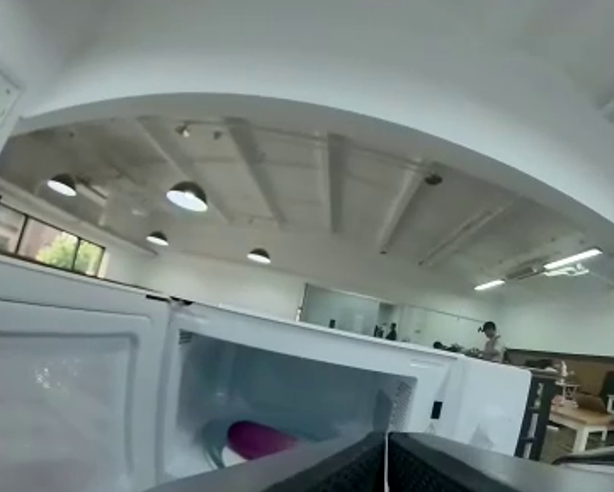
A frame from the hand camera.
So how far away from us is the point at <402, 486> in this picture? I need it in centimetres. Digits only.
6.3

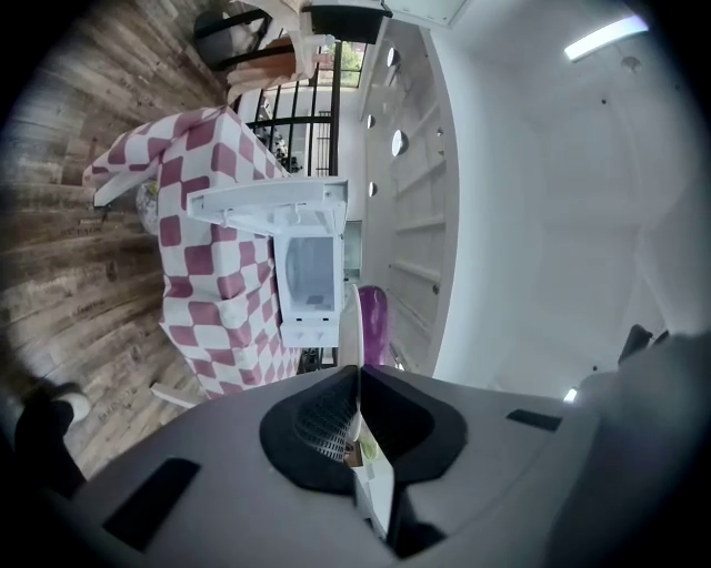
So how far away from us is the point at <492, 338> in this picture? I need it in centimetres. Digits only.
188.0

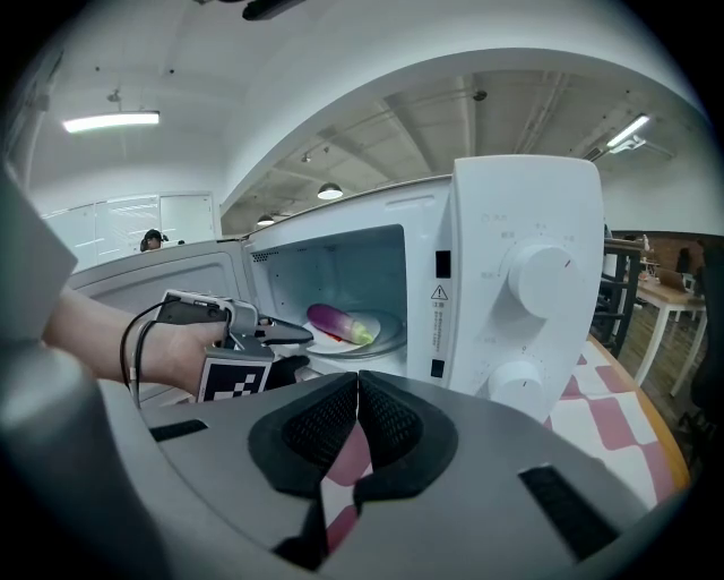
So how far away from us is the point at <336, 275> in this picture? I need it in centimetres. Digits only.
49.5

